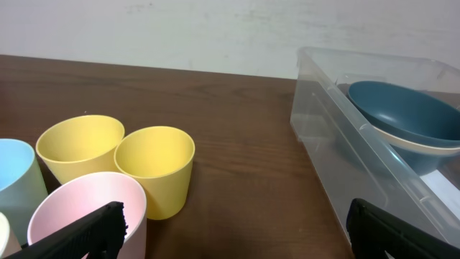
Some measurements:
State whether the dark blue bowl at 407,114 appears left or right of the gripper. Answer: Right
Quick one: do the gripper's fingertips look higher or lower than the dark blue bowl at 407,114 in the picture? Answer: Lower
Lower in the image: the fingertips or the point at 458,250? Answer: The point at 458,250
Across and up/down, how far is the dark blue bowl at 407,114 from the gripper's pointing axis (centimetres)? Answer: Right: 30.5 centimetres, down: 7.9 centimetres
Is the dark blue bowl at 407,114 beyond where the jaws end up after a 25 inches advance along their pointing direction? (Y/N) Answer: N
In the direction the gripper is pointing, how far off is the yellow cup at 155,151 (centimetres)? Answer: Approximately 16.4 centimetres
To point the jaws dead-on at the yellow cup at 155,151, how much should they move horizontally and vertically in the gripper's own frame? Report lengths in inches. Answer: Left: 3.5 inches, down: 2.8 inches
